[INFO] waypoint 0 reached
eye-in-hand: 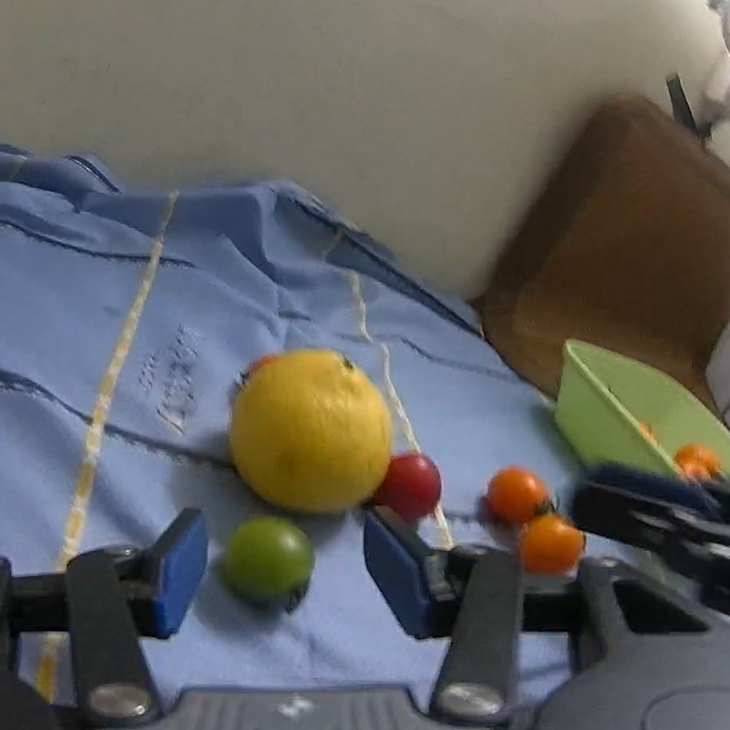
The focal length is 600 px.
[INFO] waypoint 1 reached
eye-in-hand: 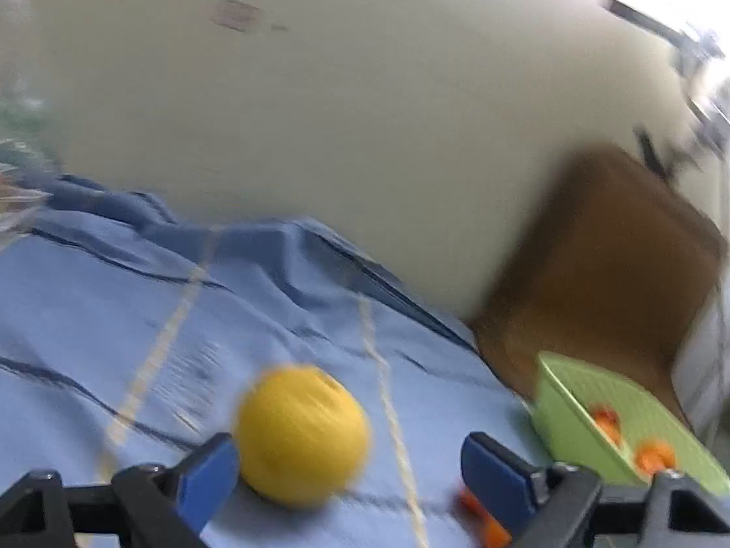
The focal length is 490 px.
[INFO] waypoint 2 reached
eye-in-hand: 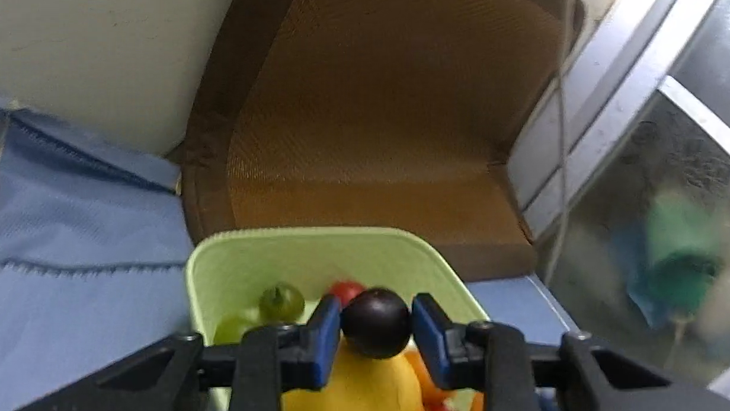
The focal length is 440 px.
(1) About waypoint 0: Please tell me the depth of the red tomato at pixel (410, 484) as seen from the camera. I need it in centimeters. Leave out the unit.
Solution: 24.6
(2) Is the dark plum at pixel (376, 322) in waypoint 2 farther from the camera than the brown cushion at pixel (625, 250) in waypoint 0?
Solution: No
